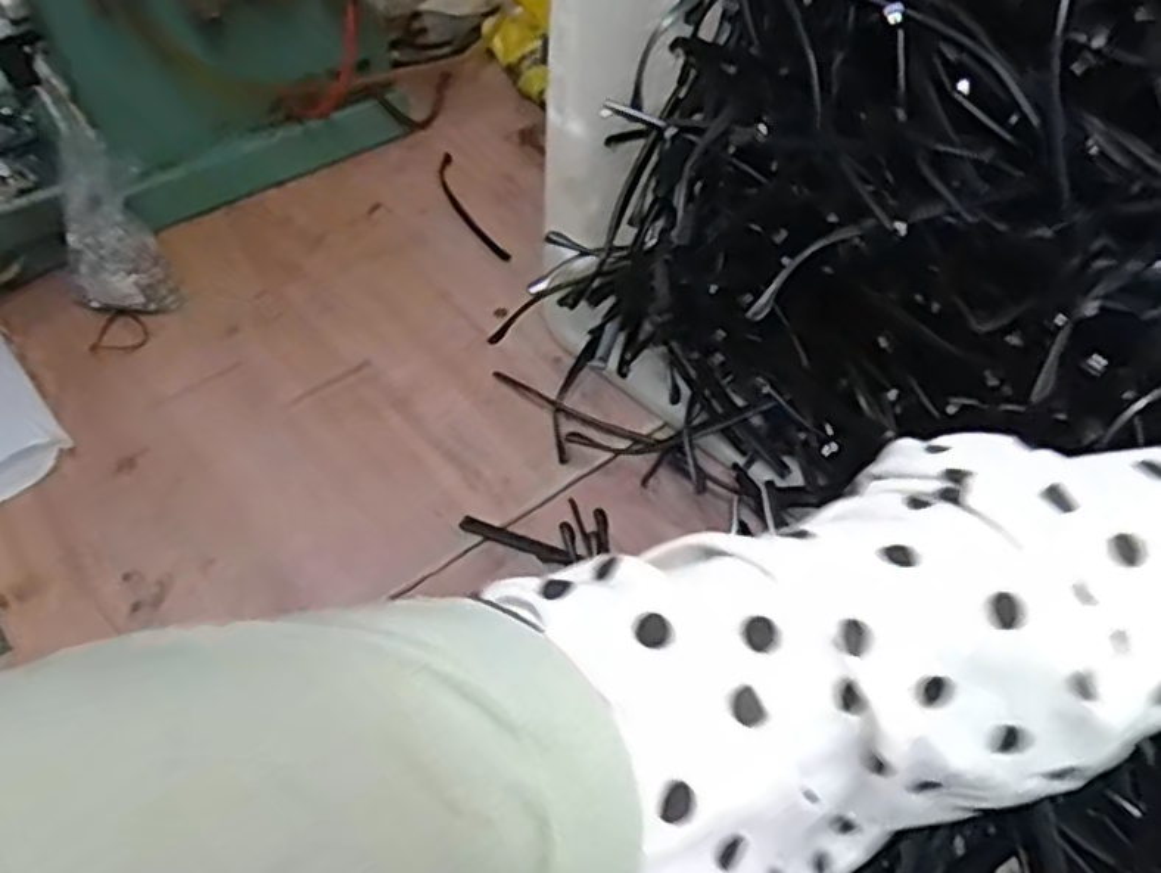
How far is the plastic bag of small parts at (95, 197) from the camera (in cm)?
61.3
